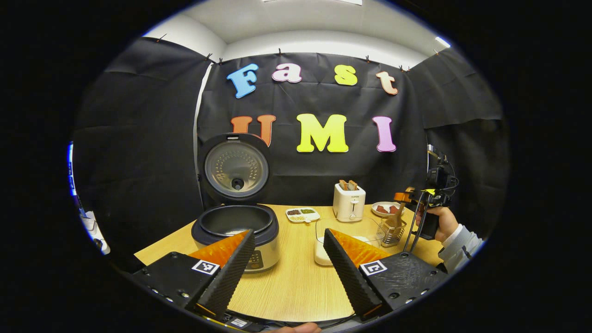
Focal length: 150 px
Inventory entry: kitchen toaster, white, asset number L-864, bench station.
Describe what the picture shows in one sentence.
A fisheye view shows two gripper jaws over a wooden table with an open rice cooker, a white toaster and small dishes, in front of a black backdrop with colourful letters.
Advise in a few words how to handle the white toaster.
Keep it upright, avoid hot slots
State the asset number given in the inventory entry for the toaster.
L-864
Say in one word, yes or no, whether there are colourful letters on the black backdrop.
Yes
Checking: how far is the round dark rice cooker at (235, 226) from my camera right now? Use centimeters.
38.0 centimetres.
